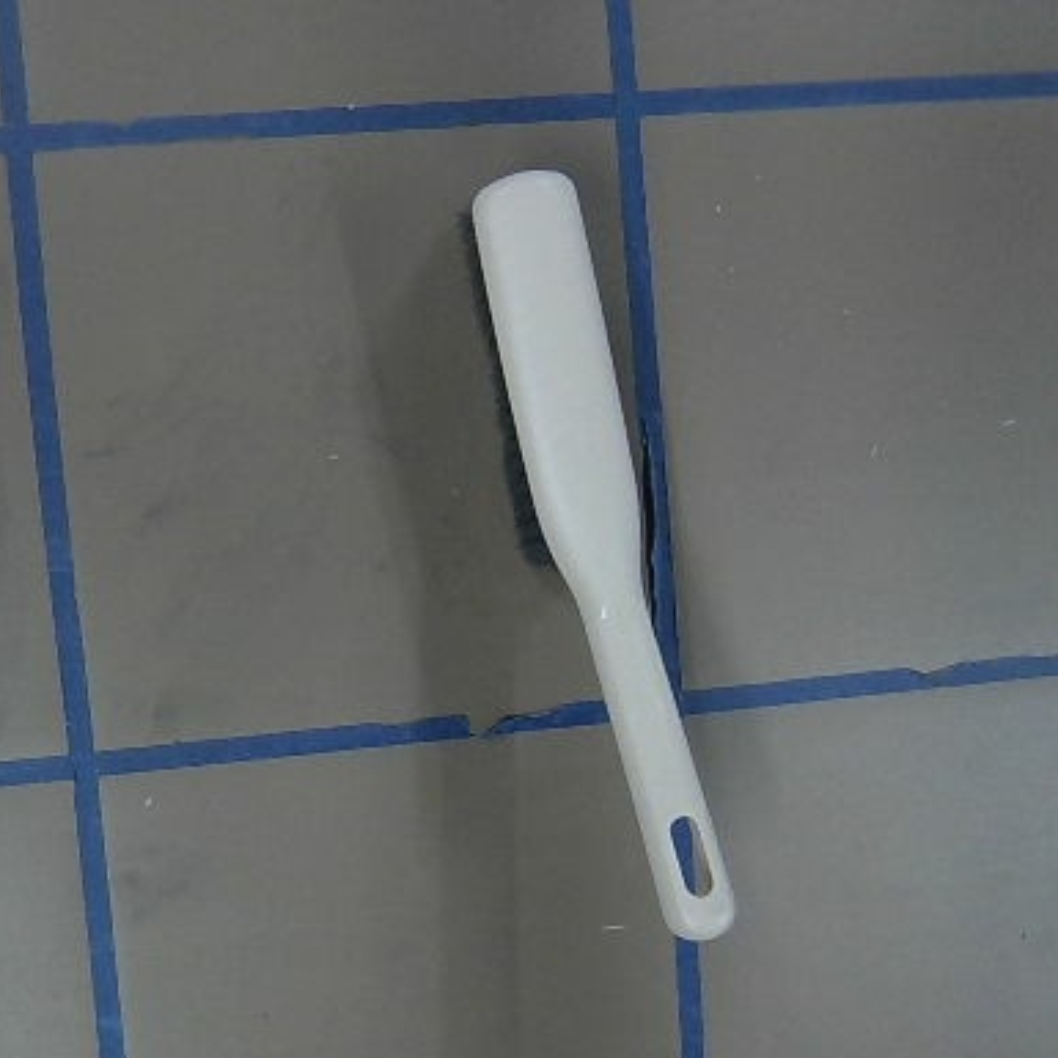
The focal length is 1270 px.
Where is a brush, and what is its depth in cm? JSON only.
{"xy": [542, 300], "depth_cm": 44.9}
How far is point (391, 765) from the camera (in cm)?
51.0
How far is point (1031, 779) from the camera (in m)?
0.541
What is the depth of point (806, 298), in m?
0.514
